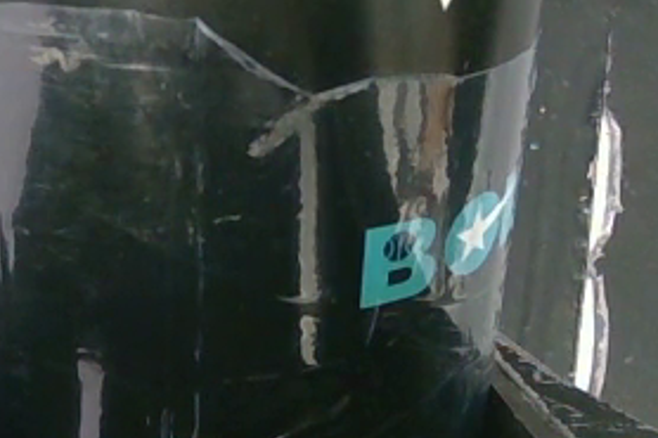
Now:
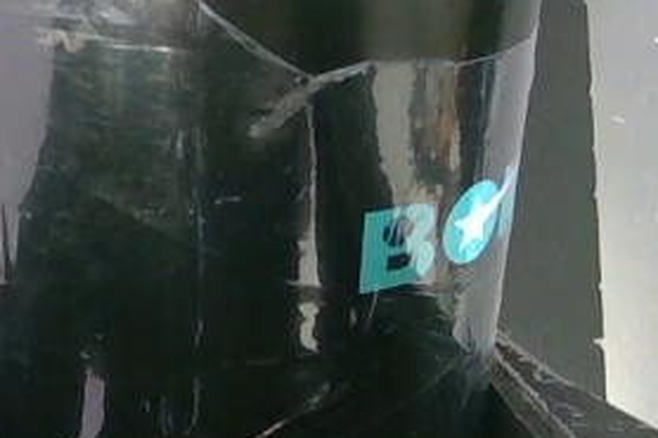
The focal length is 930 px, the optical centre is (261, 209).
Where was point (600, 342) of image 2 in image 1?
out of view
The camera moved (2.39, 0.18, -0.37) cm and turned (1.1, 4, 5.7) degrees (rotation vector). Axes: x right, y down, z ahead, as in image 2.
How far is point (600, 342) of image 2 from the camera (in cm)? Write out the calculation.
Same point in image 1: out of view, so can't triangulate
Depth by eye ≈ 34.5 cm
